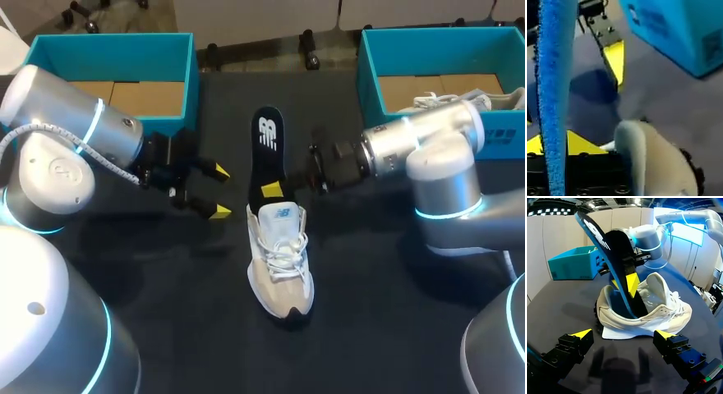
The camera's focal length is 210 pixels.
Q: Say whether the spot at (678, 23) is located less than 6 inches from the camera that shot this.
A: No
Q: Which is further into the scene, the spot at (637, 43) or the shoe at (654, 181)?
A: It's the spot at (637, 43).
Q: Is the spot at (653, 155) at less than 7 inches from the camera?
A: Yes
